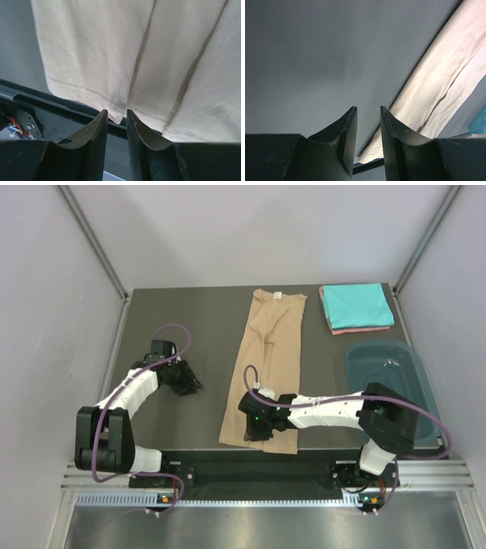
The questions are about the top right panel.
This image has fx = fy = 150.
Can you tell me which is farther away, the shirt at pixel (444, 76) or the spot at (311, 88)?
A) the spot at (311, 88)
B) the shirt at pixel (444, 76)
B
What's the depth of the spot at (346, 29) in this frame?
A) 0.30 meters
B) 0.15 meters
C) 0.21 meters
B
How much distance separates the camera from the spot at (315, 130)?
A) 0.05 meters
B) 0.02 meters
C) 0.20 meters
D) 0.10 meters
C
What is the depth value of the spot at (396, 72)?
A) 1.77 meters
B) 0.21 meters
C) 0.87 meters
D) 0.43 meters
B
